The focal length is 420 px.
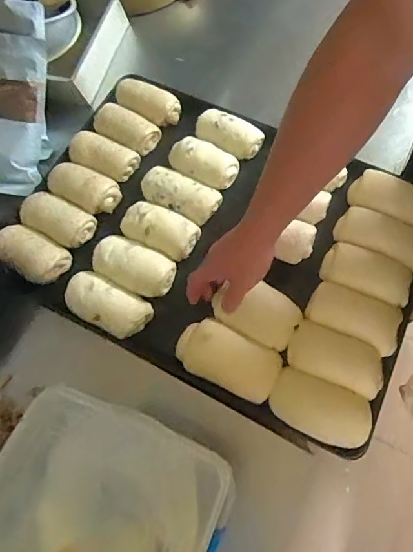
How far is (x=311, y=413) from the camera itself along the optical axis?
0.568m

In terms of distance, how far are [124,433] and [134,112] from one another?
48.5cm

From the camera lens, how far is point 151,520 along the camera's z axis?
1.459 feet

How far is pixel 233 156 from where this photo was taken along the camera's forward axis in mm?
654

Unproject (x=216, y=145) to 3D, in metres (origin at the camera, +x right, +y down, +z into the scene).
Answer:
(0.018, -0.219, 0.660)

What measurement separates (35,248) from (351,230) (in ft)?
1.495

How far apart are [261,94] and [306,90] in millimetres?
563

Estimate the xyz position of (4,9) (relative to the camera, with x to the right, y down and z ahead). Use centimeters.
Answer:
(-29.0, -39.8, 62.1)

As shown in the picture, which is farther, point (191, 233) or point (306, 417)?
point (191, 233)

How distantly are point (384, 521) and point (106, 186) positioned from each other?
1151 millimetres

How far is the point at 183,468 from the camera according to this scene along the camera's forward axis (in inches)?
17.28

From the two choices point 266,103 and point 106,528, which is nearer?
point 106,528

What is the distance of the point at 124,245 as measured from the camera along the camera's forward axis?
25.28 inches

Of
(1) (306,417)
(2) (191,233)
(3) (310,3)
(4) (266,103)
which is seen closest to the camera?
(1) (306,417)

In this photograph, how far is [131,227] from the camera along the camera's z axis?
64.8 centimetres

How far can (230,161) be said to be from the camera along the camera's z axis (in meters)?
0.648

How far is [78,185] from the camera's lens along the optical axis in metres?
0.684

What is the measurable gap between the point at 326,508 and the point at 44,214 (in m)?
1.031

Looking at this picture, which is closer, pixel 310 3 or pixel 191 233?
pixel 191 233

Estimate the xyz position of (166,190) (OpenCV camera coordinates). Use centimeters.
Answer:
(-5.5, -14.0, 64.9)

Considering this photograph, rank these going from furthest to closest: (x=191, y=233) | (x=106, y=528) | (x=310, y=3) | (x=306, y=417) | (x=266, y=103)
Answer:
(x=266, y=103)
(x=310, y=3)
(x=191, y=233)
(x=306, y=417)
(x=106, y=528)

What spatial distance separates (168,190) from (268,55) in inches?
17.15

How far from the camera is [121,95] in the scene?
70.1 cm
